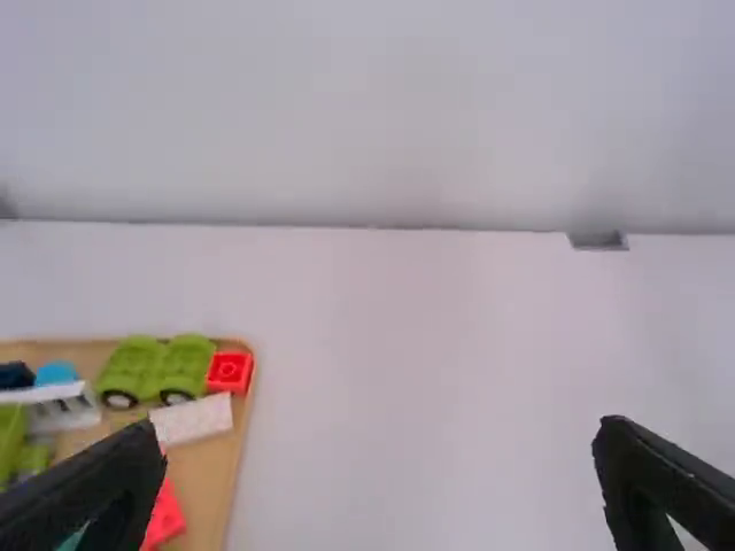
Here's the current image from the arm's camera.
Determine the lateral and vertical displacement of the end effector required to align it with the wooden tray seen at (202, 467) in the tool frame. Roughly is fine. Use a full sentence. The gripper should go 14 cm to the left and 21 cm down.
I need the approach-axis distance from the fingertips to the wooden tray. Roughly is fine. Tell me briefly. 18 cm from the fingertips.
